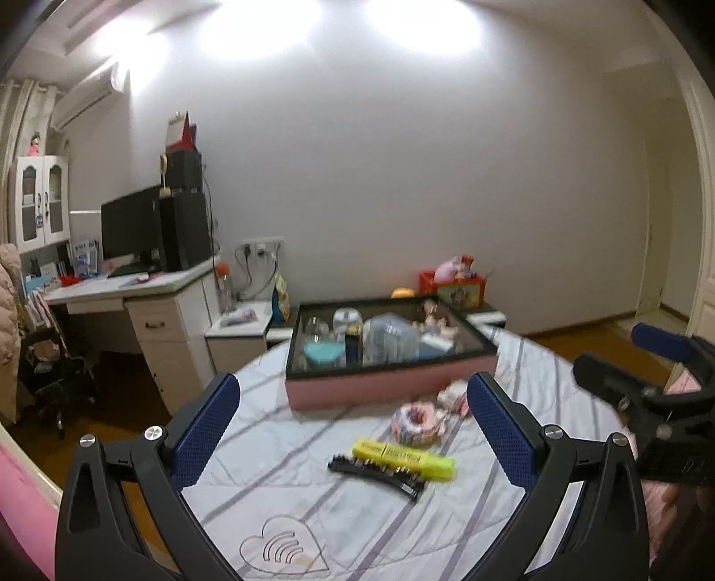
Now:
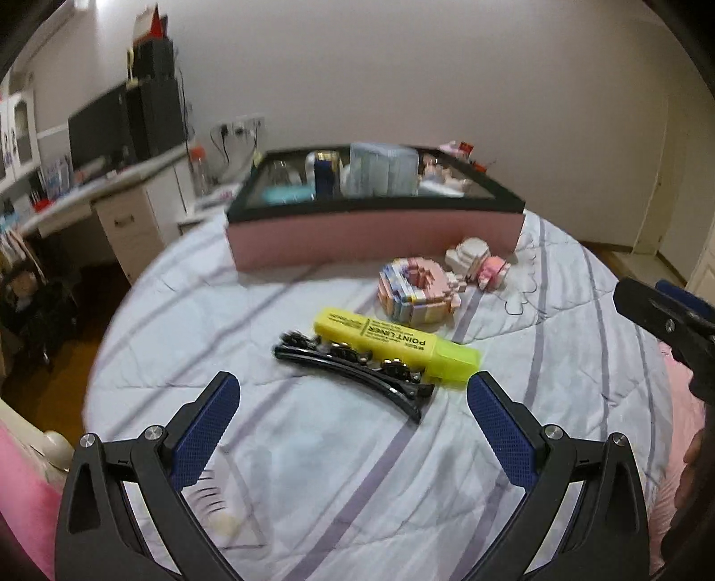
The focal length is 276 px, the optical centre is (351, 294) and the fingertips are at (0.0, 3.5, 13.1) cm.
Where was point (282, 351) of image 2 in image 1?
[333, 466]
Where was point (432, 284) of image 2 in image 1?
[425, 421]
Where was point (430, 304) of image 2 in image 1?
[423, 434]
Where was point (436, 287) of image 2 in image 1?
[428, 423]
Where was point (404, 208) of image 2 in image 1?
[408, 367]
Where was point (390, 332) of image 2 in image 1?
[399, 453]
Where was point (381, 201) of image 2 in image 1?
[392, 366]
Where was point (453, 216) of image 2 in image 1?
[442, 367]
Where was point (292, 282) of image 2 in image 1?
[333, 420]
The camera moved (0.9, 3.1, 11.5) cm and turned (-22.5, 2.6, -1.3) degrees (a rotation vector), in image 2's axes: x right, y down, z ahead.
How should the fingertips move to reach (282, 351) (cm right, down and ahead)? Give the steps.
Same point in image 1: (333, 466)
Lens distortion: significant, but it mostly cancels in the depth
Corrected for the turn = (333, 466) rotated by (22.5, -2.6, 1.3) degrees = (321, 340)
Disparity in x = 321 − 282 = 39 px
Pixels from centre = 321 − 351 = -30 px
Depth = (focal length × move right − pixels from centre × move ahead) ÷ disparity = (276 × 0.9 − (-30) × 11.5) ÷ 39 = (248.4 − (-345)) ÷ 39 = 593.4 ÷ 39 = 15.2 cm
Right of the camera ≈ -4.0 cm
Down from the camera ≈ 3.3 cm
Offset = (right, down, depth) − fingertips = (-4.0, 3.3, 15.2) − (0.0, 3.5, 13.1) = (-4.0, -0.2, 2.1) cm
Between the fingers? no
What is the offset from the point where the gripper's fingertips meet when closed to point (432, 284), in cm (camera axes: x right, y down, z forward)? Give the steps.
Same point in image 1: (425, 421)
Lens distortion: too large to triangulate
Estimated depth ≈ 18.1 cm
Right of the camera ≈ 5.5 cm
Down from the camera ≈ -0.7 cm
Offset = (right, down, depth) − fingertips = (5.5, -0.7, 18.1) − (0.0, 3.5, 13.1) = (5.5, -4.2, 5.0) cm
Between the fingers? no
